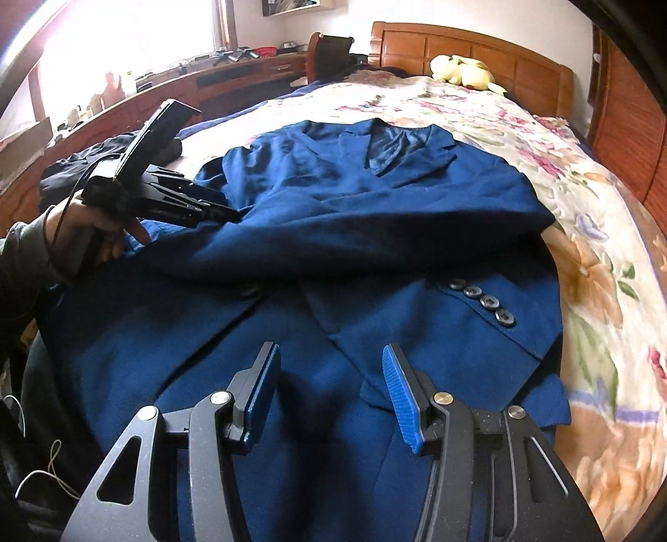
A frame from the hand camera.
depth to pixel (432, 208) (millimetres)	167
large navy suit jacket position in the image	(374, 232)
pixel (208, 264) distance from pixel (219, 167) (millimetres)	230
